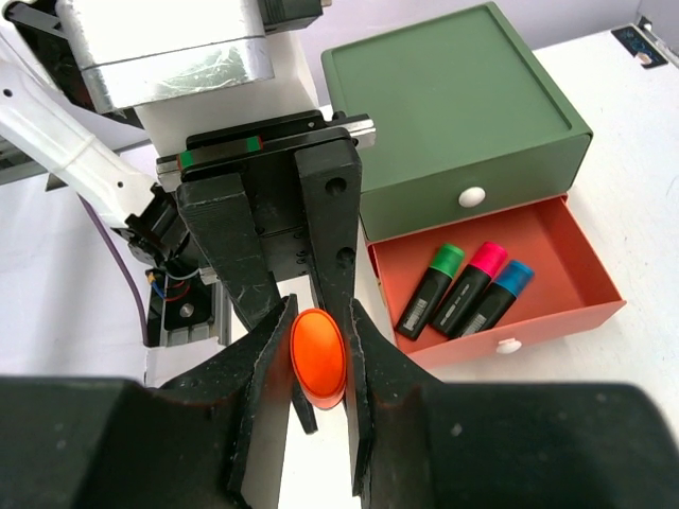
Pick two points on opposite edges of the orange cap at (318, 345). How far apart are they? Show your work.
Real size ~ 2.8 cm
Opposite edges: (318, 309), (318, 407)
Apparent size = 407 - 309 = 98 px
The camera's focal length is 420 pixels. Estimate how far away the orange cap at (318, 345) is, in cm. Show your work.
Depth = focal length * real size / apparent size = 420 * 2.8 / 98 = 12.0 cm
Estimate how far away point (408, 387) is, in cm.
3.4
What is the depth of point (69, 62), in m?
0.217
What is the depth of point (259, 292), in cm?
16.3
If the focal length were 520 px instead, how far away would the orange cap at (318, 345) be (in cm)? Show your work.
Depth = focal length * real size / apparent size = 520 * 2.8 / 98 = 14.9 cm
